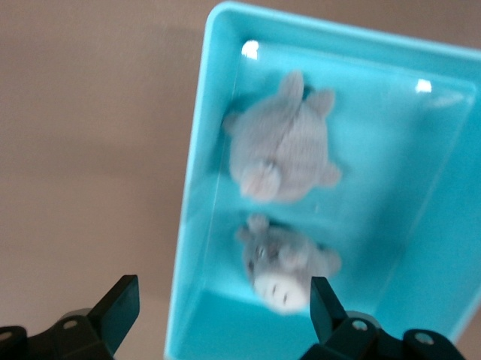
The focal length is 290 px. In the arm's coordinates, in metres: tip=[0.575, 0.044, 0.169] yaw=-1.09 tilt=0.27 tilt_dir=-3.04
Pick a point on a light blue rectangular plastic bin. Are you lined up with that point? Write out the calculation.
Light blue rectangular plastic bin: at (400, 217)
Going straight down, the gripper lands at: (248, 189)
Error right in the image ~ 0.165 m
Error up in the image ~ -0.030 m
Image right, in the arm's axes = (cos(yaw), sin(yaw)) = (cos(-1.09), sin(-1.09)) = (0.462, -0.887)
Image up, in the arm's axes = (-sin(yaw), cos(yaw)) = (0.887, 0.462)
Move = error right * image right + error up * image up = 0.165 * (0.462, -0.887) + (-0.030) * (0.887, 0.462) = (0.050, -0.160) m
Target = tip + move = (0.575, 0.044) + (0.050, -0.160) = (0.625, -0.116) m
Distance to move = sqrt(0.050**2 + (-0.160)**2) = 0.168 m
Lined up (within 0.02 m)? 0.168 >= 0.02, so no
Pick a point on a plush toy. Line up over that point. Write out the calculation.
Plush toy: at (279, 160)
Going straight down, the gripper lands at: (248, 189)
Error right in the image ~ 0.031 m
Error up in the image ~ 0.054 m
Image right, in the arm's axes = (cos(yaw), sin(yaw)) = (cos(-1.09), sin(-1.09)) = (0.462, -0.887)
Image up, in the arm's axes = (-sin(yaw), cos(yaw)) = (0.887, 0.462)
Move = error right * image right + error up * image up = 0.031 * (0.462, -0.887) + 0.054 * (0.887, 0.462) = (0.062, -0.003) m
Target = tip + move = (0.575, 0.044) + (0.062, -0.003) = (0.637, 0.041) m
Distance to move = sqrt(0.062**2 + (-0.003)**2) = 0.062 m
Lined up before the move (within 0.02 m)? 0.062 >= 0.02, so no
